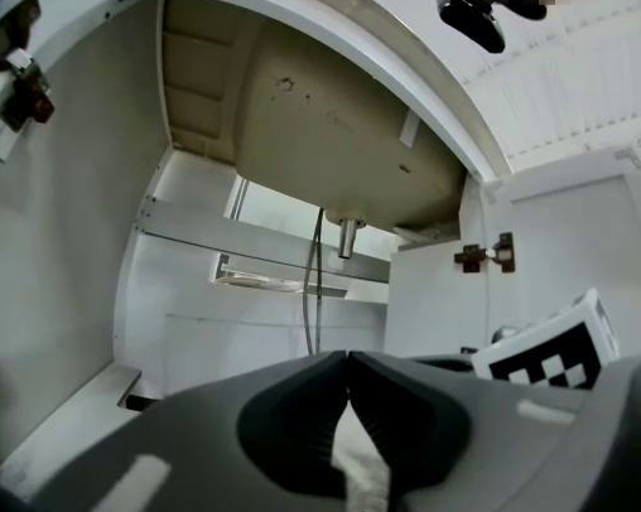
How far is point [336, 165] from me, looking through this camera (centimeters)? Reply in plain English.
The camera sees point [336, 165] at a depth of 29.3 cm.
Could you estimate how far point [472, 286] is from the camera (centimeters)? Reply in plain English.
In camera coordinates, point [472, 286] has a depth of 25.0 cm.
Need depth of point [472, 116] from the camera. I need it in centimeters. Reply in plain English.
Point [472, 116] lies at roughly 21.8 cm from the camera.
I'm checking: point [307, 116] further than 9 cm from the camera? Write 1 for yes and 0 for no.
1
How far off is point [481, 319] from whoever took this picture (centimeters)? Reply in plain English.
The estimated depth of point [481, 319] from the camera is 22.4 cm.
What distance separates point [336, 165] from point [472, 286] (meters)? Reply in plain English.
The 3D distance between point [336, 165] and point [472, 286] comes to 0.300 m.
